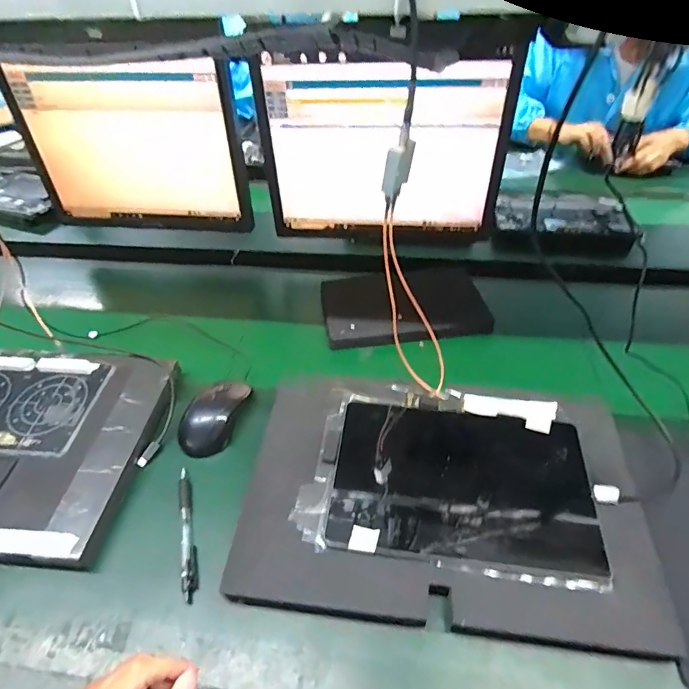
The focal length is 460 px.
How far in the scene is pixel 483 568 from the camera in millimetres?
411

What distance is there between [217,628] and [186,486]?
147mm

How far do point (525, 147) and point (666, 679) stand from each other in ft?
3.785

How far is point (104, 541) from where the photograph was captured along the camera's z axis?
453 millimetres

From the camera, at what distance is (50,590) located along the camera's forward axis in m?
0.424

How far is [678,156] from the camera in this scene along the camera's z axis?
1080 mm

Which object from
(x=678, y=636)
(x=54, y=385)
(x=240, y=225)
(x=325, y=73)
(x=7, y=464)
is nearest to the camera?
(x=678, y=636)

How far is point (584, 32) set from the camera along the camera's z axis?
3.532 feet

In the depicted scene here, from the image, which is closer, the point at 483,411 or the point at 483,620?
the point at 483,620

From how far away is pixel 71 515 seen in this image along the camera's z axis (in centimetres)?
45.5

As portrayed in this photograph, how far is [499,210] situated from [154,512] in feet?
2.614

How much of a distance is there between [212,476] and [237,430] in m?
0.065

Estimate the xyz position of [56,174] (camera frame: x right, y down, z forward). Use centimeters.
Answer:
(-49.6, -29.3, 79.0)

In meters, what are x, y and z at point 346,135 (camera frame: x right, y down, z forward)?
(0.003, -0.327, 0.718)

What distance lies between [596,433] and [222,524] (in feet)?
1.340

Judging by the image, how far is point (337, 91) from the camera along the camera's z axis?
66.6 cm

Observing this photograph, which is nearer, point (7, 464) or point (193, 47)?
point (193, 47)

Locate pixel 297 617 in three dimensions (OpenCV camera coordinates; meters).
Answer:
(-0.041, 0.240, 0.404)

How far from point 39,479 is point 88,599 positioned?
0.467ft

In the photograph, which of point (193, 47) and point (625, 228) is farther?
point (625, 228)

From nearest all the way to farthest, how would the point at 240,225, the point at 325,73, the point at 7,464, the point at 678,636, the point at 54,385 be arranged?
the point at 678,636
the point at 7,464
the point at 54,385
the point at 325,73
the point at 240,225

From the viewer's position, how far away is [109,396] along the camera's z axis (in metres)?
0.565

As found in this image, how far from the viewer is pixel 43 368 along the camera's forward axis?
1.951 ft
